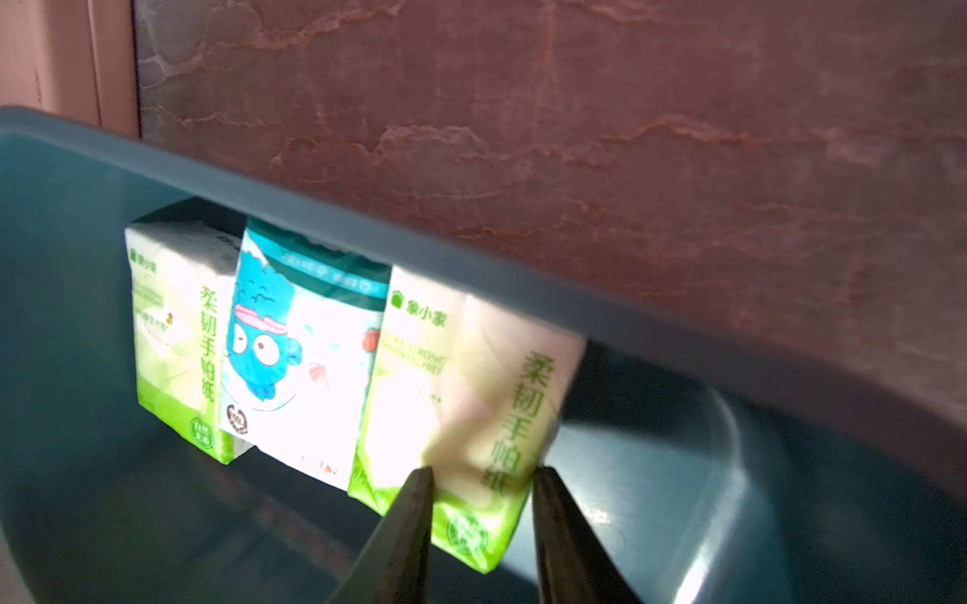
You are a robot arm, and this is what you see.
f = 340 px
In my own camera frame, to point at the green packet @ (475, 368) I have to go up.
Along the camera's viewing axis, the green packet @ (475, 368) is three inches out.
